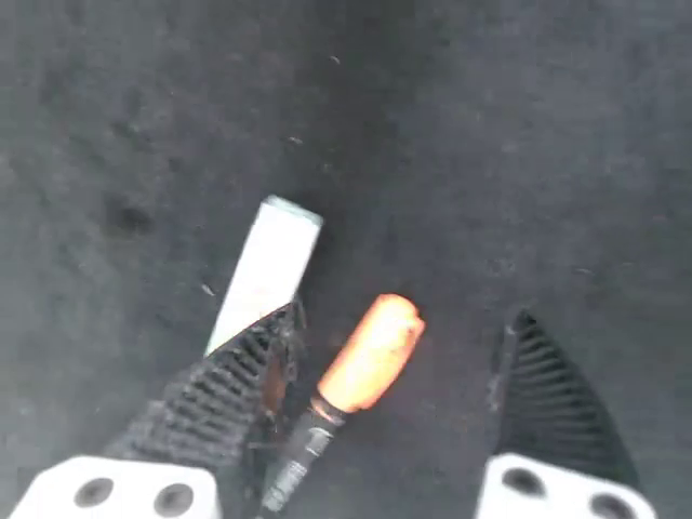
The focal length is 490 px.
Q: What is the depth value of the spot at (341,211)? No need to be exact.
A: 16 centimetres.
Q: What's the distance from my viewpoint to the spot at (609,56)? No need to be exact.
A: 14 centimetres.
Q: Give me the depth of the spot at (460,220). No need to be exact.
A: 16 centimetres.
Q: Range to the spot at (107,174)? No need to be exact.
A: 17 centimetres.
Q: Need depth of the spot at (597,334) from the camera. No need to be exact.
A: 16 centimetres.
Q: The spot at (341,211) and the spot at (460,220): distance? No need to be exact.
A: 4 centimetres.
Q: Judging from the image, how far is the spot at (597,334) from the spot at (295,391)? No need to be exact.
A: 10 centimetres.
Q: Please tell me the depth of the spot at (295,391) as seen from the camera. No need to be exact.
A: 18 centimetres.
